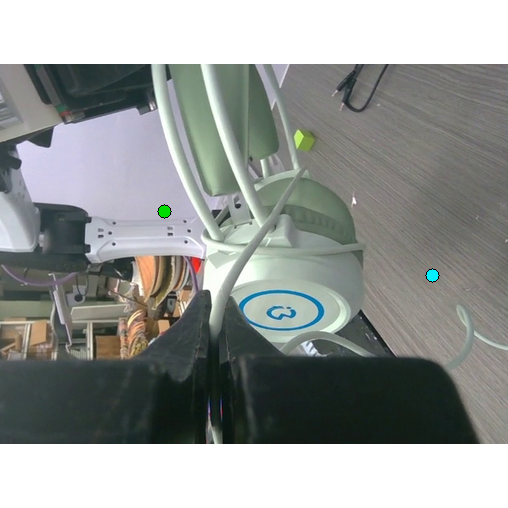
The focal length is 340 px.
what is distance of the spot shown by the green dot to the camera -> Depth: 87.5 centimeters.
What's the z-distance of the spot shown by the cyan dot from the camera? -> Roughly 39.1 centimeters.
